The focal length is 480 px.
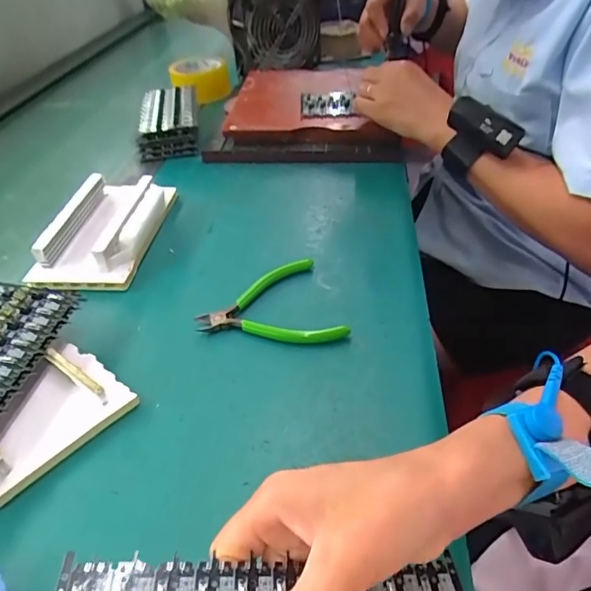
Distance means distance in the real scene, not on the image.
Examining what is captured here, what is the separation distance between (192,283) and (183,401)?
0.457 feet

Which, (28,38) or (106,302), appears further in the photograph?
(28,38)

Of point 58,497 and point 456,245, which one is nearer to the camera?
point 58,497

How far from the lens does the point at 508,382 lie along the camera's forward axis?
2.471 ft

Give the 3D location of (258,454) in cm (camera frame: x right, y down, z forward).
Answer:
(-2.3, 10.0, 30.0)

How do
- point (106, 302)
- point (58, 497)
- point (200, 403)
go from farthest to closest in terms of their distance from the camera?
point (106, 302)
point (200, 403)
point (58, 497)

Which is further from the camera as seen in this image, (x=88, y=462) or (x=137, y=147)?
(x=137, y=147)

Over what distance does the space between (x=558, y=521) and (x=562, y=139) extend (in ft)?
1.250

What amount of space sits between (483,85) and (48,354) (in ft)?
1.768

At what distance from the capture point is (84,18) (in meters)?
1.229

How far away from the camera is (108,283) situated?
1.381ft

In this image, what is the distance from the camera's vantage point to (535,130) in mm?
534

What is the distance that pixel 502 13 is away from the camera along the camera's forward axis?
597 mm

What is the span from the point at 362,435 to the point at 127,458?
0.150m

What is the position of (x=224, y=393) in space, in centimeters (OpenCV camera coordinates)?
(-5.0, 6.9, 33.6)

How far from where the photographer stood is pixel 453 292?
64.4 centimetres

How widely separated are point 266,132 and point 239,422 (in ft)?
1.336

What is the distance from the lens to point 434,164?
748 mm

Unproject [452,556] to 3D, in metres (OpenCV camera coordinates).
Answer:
(0.071, 0.118, 0.215)

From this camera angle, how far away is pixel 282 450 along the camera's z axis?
30.2 cm

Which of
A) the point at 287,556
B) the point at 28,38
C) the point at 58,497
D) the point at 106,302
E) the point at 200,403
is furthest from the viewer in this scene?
the point at 28,38

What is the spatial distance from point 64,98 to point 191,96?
45.2 centimetres

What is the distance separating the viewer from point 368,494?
0.609 feet
